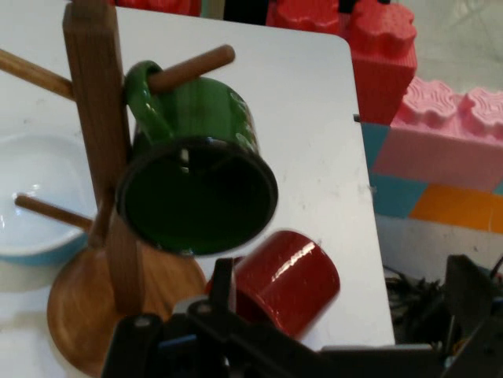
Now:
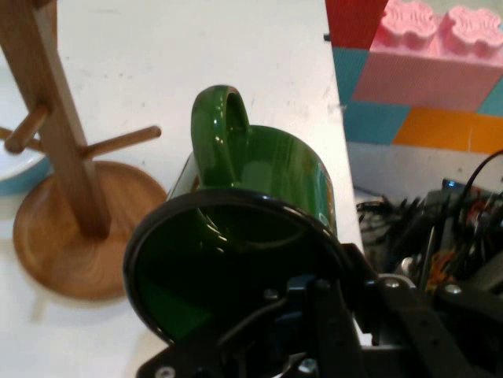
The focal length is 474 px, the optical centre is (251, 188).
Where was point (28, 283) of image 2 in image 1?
[57, 359]
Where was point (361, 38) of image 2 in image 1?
[383, 114]
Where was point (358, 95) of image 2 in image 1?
[377, 169]
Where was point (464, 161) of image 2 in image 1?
[479, 240]
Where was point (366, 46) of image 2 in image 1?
[387, 122]
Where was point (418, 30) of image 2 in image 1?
[439, 110]
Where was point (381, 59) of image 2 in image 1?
[401, 135]
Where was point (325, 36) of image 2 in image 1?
[355, 117]
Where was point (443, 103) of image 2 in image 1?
[461, 181]
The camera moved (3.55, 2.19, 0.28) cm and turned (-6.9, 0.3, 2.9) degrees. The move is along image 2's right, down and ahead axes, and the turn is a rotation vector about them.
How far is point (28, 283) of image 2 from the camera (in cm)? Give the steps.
Same point in image 1: (57, 359)
Lens distortion: small
With the camera's turn undone = (57, 359) rotated by (6.9, -0.3, -2.9) degrees = (68, 306)
Parallax in x = 68 - 28 = 40 px
Pixels from centre = 68 - 251 = -183 px
Depth = (focal length × move right - pixels from centre × move ahead) / parallax = (474 × 3.55 - (-183) × 0.28) / 40 = (1682.7 - (-51.24)) / 40 = 1733.94 / 40 = 43.3 cm
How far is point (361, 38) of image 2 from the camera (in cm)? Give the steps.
Same point in image 1: (383, 114)
Lens distortion: small
With the camera's turn undone = (383, 114) rotated by (6.9, -0.3, -2.9) degrees = (378, 47)
Parallax in x = 378 - 361 = 17 px
Pixels from centre = 378 - 251 = 127 px
Depth = (focal length × move right - pixels from centre × move ahead) / parallax = (474 × 3.55 - 127 × 0.28) / 17 = (1682.7 - 35.56) / 17 = 1647.14 / 17 = 96.9 cm
